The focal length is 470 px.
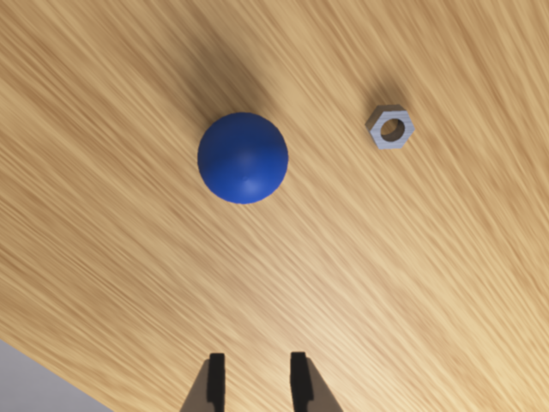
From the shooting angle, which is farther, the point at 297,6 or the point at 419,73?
the point at 419,73

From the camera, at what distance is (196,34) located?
0.915ft

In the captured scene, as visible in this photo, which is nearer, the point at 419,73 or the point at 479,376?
the point at 419,73

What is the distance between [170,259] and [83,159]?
10.0cm

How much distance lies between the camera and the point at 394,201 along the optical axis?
35.2 cm

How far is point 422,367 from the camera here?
0.445 metres

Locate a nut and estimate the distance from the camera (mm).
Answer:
[395, 136], 318 mm

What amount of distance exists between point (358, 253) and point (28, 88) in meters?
0.260

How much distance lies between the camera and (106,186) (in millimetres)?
321

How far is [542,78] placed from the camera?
31.8cm

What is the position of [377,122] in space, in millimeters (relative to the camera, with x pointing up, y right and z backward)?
(54, 65, -305)

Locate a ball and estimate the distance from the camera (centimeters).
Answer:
[243, 158], 26.3 centimeters

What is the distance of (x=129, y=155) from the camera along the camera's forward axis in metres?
0.311

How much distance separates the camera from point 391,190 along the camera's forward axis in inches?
13.66

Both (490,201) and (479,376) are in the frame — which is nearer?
(490,201)

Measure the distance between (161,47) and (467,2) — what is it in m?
0.185

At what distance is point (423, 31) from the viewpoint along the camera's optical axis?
29.4 cm

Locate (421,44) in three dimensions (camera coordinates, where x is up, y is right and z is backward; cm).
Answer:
(10.0, 9.1, -29.7)

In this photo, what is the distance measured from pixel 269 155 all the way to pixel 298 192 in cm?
7.7
